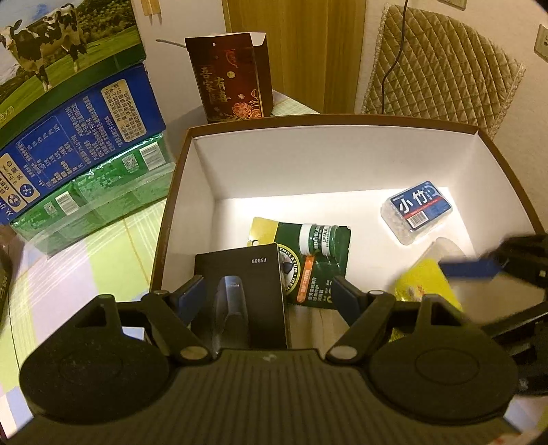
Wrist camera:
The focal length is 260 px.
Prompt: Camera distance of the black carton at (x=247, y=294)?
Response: approx. 203 millimetres

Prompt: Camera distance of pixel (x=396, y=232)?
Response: approx. 274 millimetres

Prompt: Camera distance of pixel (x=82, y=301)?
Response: approx. 251 millimetres

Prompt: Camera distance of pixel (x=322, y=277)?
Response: approx. 238 millimetres

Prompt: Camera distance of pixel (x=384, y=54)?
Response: approx. 571 millimetres

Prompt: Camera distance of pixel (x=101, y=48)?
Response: approx. 155 millimetres

